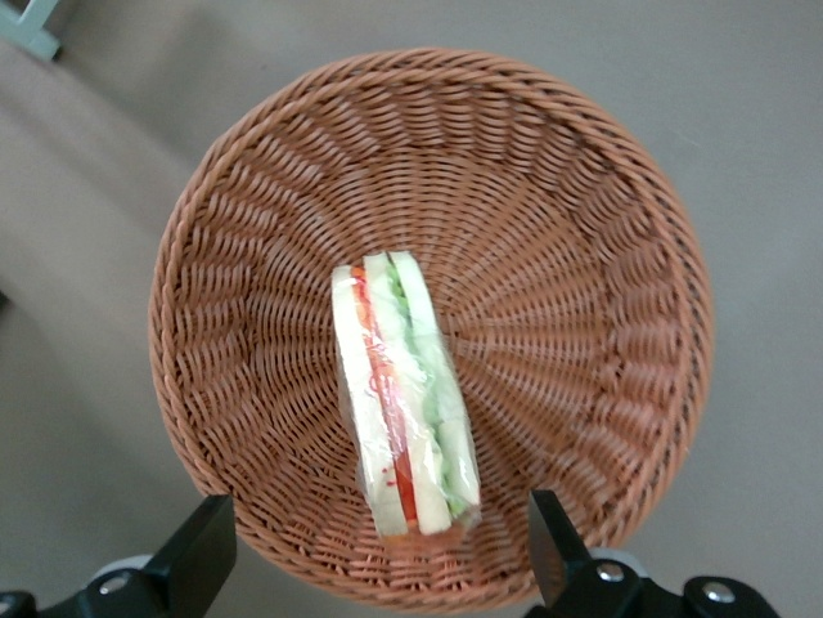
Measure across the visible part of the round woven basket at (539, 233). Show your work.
Real size ≈ 29.1 cm
Edges: (187, 469), (670, 189)
Apparent size = √((670 − 187)² + (469 − 189)²) = 558 px
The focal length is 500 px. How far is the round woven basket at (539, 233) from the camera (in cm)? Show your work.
Depth = focal length × real size / apparent size = 500 × 29.1 / 558 = 26.1 cm
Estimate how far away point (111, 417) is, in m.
0.336
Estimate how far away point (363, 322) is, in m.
0.245
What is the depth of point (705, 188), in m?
0.294
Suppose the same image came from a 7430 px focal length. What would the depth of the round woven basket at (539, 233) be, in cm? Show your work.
Depth = focal length × real size / apparent size = 7430 × 29.1 / 558 = 387.5 cm
